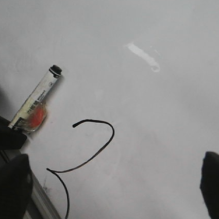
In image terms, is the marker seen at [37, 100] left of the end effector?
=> yes
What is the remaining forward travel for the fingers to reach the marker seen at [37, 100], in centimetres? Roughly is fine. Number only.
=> 21
